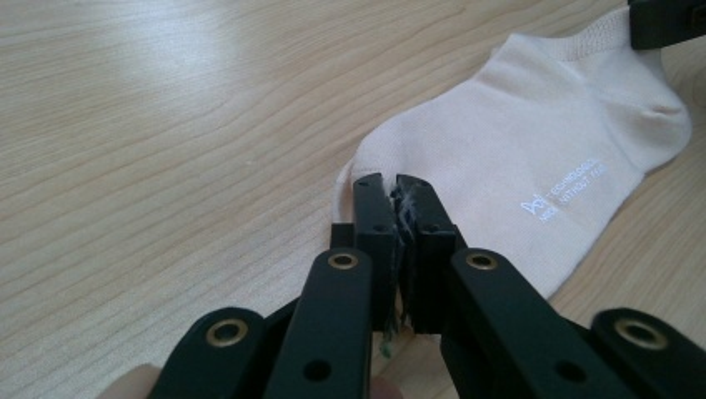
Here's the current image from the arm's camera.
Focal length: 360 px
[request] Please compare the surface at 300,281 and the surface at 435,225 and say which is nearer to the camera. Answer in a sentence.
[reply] Of the two, the surface at 300,281 and the surface at 435,225, the one nearest the camera is the surface at 435,225.
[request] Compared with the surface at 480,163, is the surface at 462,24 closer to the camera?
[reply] no
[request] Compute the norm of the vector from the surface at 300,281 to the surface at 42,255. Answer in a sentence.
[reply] The distance of the surface at 300,281 from the surface at 42,255 is about 3.2 in.
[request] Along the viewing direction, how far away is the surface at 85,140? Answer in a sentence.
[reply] The camera is separated from the surface at 85,140 by 5.4 in.
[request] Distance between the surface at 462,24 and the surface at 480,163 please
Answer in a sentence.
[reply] Going straight from the surface at 462,24 to the surface at 480,163 covers 4.7 in.
